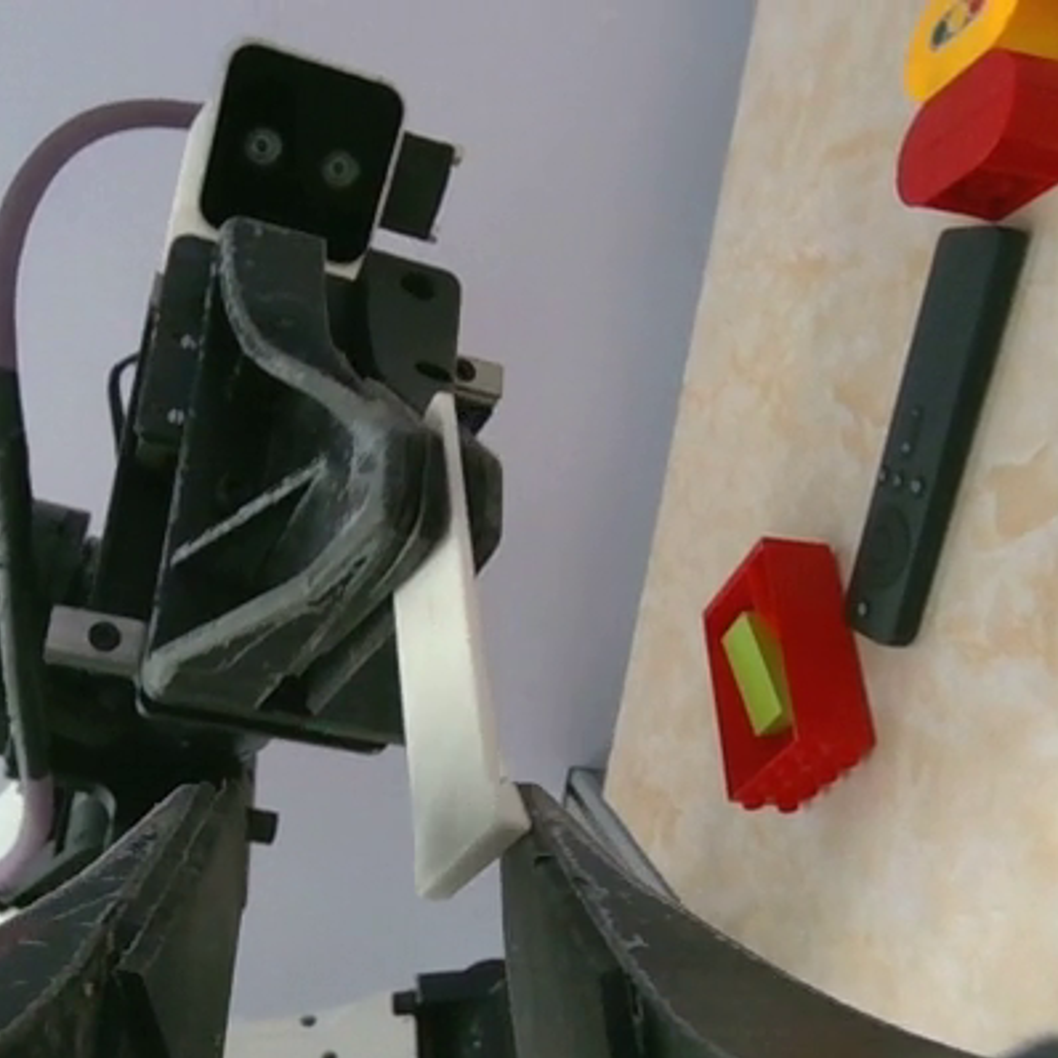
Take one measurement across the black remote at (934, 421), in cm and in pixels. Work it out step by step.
Real size ~ 14.9 cm
Endpoints: (875, 639), (987, 226)
Size in the image = sqrt((987 - 875)**2 + (639 - 226)**2) = 428 px
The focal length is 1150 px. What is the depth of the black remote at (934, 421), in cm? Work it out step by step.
Distance = focal length * real size / size in the image = 1150 * 14.9 / 428 = 40.0 cm
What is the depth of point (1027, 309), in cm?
38.5
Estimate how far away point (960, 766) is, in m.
0.395
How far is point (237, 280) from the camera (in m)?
0.218
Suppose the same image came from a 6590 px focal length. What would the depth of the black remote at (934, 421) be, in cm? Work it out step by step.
Distance = focal length * real size / size in the image = 6590 * 14.9 / 428 = 229.4 cm
